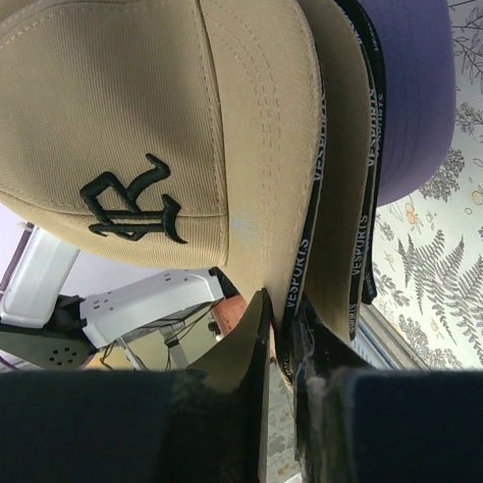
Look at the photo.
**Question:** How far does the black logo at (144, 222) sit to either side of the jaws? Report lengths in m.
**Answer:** left by 0.062 m

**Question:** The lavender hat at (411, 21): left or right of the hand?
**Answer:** right

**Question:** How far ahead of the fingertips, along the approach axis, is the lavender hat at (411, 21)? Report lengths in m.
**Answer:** 0.066 m

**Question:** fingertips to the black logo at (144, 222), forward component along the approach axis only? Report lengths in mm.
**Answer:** 38 mm

